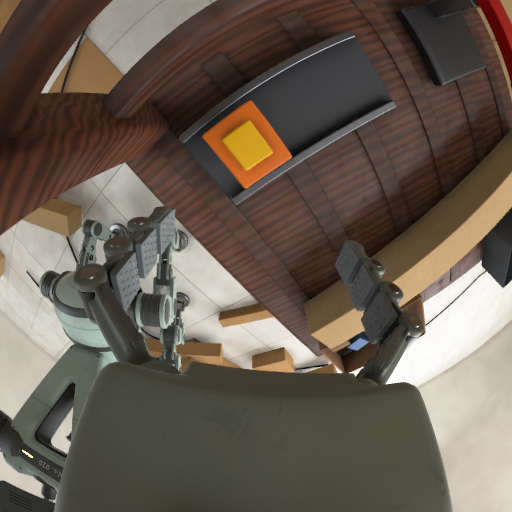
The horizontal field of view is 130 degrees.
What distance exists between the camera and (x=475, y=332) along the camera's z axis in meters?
1.518

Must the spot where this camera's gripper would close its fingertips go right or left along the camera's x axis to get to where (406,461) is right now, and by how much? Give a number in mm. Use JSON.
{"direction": "right", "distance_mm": 29}

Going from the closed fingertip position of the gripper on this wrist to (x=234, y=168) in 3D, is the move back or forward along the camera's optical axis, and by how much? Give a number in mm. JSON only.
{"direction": "forward", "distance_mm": 29}

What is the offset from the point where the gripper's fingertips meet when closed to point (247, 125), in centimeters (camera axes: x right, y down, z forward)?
(-1.0, -8.9, 0.6)

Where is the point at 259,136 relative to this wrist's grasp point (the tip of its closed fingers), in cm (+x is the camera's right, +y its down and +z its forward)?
(0.0, -8.1, 1.1)

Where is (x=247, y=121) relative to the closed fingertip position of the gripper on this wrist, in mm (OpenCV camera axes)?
(-9, -92, 5)

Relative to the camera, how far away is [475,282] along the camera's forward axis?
3.572ft

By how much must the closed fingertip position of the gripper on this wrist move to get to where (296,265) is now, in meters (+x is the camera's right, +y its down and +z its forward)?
(0.061, 0.027, 0.203)

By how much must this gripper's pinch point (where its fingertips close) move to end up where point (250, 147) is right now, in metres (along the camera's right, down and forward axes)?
(-0.007, -0.074, 0.016)

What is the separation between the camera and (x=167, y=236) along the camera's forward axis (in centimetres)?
13.4

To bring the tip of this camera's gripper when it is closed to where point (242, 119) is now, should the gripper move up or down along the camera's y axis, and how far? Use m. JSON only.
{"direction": "up", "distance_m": 0.095}

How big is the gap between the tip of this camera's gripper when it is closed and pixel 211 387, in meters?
0.117

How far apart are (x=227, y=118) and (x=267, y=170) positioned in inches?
2.16

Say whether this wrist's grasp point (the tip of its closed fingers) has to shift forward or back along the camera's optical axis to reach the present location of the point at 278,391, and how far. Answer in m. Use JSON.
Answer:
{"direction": "back", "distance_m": 0.108}

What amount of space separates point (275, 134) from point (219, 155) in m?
0.049

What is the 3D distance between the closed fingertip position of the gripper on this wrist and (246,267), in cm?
20.7

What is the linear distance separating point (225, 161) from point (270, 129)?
0.045 meters

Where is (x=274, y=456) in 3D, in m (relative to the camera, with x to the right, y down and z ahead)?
(0.003, 0.035, 0.028)

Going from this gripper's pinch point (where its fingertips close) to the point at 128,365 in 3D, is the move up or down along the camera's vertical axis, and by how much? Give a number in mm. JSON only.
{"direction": "down", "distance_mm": 36}

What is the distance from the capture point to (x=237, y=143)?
0.163 meters
